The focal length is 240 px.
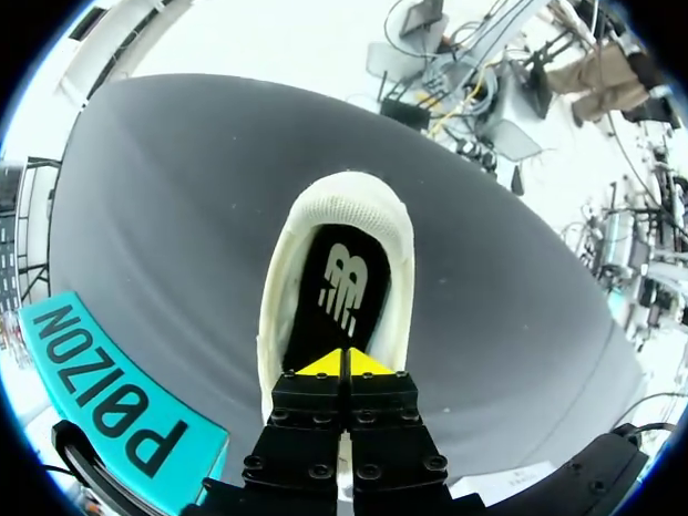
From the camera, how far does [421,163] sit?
0.606ft

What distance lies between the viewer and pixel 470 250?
19.2cm

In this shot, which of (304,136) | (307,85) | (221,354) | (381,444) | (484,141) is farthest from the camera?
(307,85)

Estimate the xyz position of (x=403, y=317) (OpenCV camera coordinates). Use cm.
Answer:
(2.9, 2.8, 10.7)

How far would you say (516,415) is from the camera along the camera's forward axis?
0.216m

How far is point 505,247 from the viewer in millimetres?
191

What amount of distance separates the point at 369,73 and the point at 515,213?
2.997ft

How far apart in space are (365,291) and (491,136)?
97.6cm

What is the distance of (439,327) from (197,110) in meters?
0.334

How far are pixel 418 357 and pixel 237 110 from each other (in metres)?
0.299

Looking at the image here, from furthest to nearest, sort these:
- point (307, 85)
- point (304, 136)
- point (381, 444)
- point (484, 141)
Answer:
point (307, 85)
point (484, 141)
point (304, 136)
point (381, 444)

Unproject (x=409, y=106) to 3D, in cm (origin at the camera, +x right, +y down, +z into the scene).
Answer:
(25.4, -59.5, 75.6)

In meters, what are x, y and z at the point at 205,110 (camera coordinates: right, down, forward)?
(-0.147, -0.157, 0.179)

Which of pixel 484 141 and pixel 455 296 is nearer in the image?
pixel 455 296

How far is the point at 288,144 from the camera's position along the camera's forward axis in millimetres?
184

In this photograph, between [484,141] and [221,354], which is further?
[484,141]

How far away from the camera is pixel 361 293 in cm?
13.8

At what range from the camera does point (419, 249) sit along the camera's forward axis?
19.2cm

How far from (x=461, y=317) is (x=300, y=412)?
0.602 ft

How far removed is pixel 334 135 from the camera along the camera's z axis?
18.3 centimetres

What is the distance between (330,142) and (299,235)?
0.378 feet

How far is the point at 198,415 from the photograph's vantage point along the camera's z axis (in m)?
0.212
